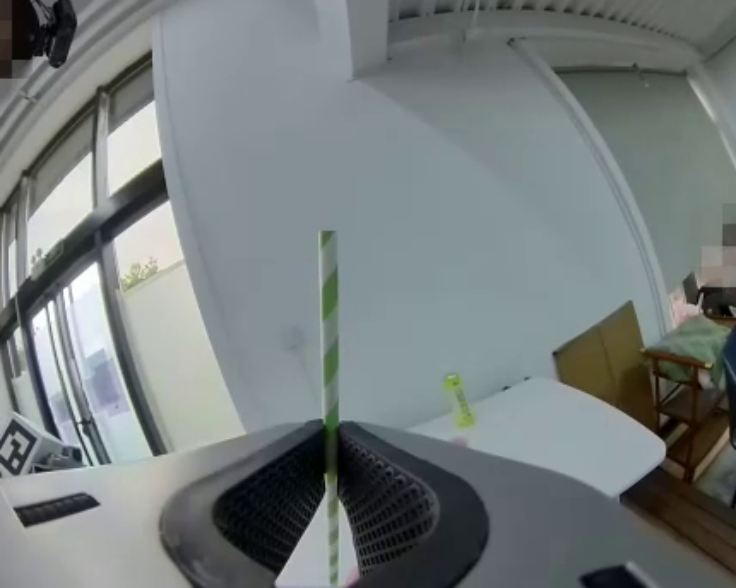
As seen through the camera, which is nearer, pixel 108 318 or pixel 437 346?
pixel 437 346

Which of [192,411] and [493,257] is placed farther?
[192,411]

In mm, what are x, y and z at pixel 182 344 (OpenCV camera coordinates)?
(-1108, 311, 1305)

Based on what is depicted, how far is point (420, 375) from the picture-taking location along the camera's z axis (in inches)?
40.96

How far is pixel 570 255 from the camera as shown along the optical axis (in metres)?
1.09

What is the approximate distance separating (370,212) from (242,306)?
694 millimetres

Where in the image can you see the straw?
[331, 352]

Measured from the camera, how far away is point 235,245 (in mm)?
1061

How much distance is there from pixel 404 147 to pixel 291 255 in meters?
0.72

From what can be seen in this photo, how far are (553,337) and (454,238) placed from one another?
0.64m

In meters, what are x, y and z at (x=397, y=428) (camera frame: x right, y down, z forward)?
(0.135, 0.562, 1.022)

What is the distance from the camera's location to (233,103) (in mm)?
1111

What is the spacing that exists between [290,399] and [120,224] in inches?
70.01

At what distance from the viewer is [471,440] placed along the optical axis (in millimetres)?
686

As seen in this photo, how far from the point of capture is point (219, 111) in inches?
43.58

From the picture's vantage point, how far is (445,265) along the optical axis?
1072 millimetres

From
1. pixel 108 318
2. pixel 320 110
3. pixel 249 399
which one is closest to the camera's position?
pixel 249 399

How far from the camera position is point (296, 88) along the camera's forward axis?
1120 mm
